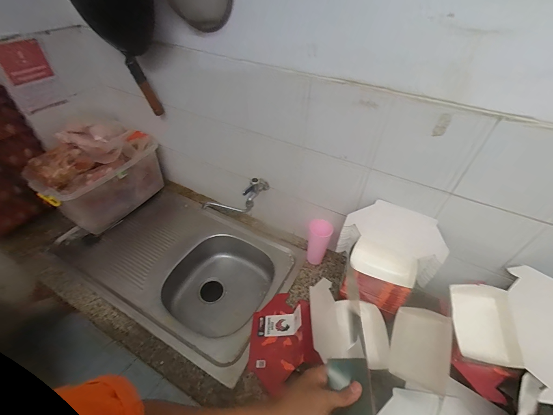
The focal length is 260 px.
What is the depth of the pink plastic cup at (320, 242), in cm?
93.5
